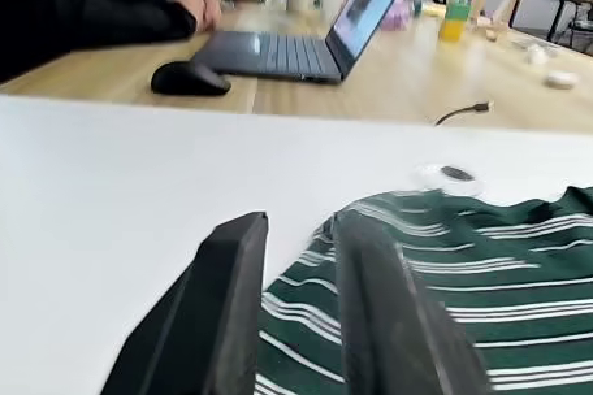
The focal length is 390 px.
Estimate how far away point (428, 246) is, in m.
0.244
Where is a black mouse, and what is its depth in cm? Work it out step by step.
Pixel: (186, 79)
Edge pixels: (151, 78), (224, 78)
Apparent size = 224 − 151 = 73 px
Actual size ≈ 8.5 cm
Depth = focal length × actual size ÷ apparent size = 390 × 8.5 ÷ 73 = 45.4 cm
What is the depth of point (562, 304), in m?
0.212
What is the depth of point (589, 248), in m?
0.249
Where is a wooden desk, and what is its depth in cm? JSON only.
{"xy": [539, 92], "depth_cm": 60.0}
